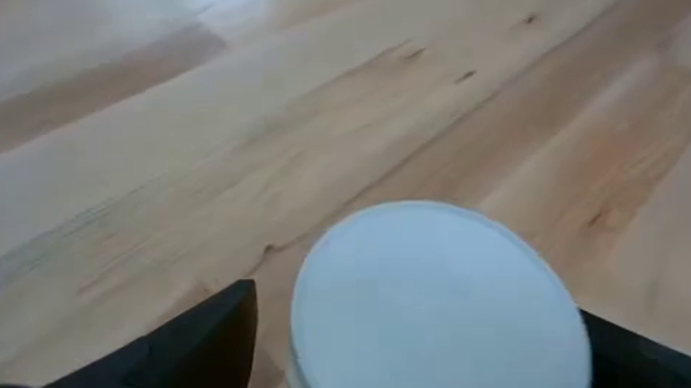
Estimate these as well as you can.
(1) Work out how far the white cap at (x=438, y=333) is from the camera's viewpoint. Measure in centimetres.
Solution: 7.0 centimetres
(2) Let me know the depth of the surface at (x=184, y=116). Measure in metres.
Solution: 0.189 metres
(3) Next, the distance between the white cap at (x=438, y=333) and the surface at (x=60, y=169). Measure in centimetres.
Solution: 15.3 centimetres
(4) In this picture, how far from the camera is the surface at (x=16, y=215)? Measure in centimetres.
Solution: 15.1 centimetres
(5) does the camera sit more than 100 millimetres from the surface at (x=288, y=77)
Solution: Yes
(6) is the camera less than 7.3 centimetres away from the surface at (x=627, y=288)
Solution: No
